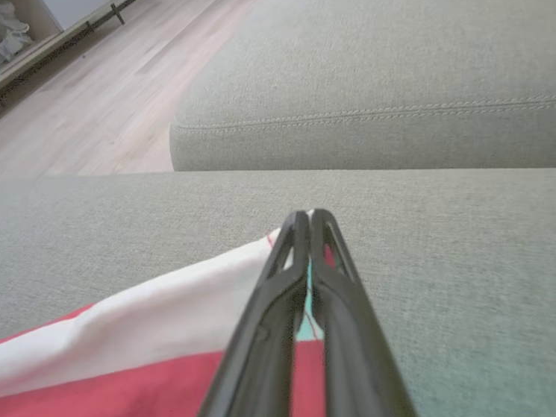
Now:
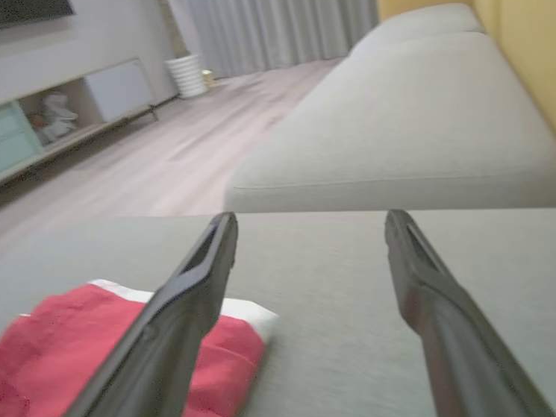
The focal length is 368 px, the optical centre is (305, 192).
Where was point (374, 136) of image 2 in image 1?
[361, 43]
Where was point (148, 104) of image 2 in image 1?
[110, 5]
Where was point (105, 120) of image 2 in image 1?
[62, 29]
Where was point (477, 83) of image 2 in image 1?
out of view
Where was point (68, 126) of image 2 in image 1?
[22, 40]
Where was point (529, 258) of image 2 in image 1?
out of view
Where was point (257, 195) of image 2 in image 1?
[205, 137]
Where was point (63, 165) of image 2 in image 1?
[28, 86]
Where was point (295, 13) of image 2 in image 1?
out of view
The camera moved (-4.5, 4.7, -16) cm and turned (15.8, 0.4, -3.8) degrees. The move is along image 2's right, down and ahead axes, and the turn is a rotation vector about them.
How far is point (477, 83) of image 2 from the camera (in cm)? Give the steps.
Same point in image 1: out of view, so can't triangulate
Estimated depth ≈ 76.4 cm
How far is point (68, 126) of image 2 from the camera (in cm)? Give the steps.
Same point in image 1: (22, 40)
Lens distortion: too large to triangulate
Estimated depth ≈ 240.4 cm
